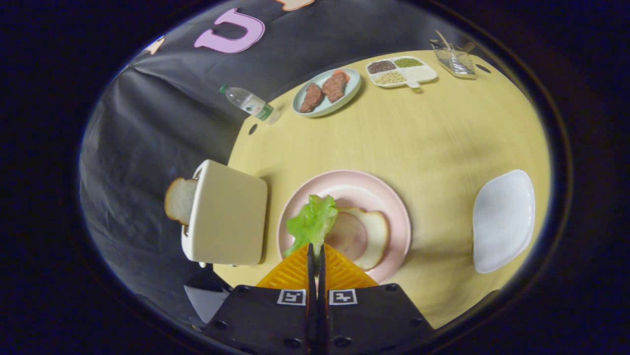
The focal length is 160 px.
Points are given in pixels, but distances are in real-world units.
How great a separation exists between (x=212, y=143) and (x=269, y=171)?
582 millimetres

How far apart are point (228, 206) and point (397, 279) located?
31.1 cm

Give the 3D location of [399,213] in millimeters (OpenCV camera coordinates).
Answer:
(99, 42, 181)

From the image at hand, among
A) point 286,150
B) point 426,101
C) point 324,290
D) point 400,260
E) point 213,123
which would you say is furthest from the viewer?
point 213,123

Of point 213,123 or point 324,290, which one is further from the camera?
point 213,123

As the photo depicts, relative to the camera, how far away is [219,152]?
2.442 ft

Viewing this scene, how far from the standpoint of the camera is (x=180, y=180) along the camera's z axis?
0.219m

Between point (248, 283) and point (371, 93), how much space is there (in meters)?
0.605

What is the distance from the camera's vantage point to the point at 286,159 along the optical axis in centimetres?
37.6

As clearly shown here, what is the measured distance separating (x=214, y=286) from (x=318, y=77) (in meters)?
1.137

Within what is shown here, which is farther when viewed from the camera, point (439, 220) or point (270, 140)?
point (270, 140)

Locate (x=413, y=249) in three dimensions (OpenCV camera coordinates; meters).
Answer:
(0.123, 0.098, 0.170)

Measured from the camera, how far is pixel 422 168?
0.198 m

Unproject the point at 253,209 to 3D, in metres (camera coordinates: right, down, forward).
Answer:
(-0.137, 0.060, 0.313)

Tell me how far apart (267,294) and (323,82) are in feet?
1.783

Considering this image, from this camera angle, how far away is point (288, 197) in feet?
1.078

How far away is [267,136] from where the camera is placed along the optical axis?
0.480 meters

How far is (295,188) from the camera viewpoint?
0.328m

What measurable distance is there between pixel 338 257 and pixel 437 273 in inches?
6.13

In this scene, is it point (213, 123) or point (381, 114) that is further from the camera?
point (213, 123)

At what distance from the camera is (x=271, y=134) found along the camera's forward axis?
0.469 metres

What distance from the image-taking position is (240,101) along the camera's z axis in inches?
14.91

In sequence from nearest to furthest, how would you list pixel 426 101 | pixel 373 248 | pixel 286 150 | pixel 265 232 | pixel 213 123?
pixel 373 248 → pixel 426 101 → pixel 265 232 → pixel 286 150 → pixel 213 123
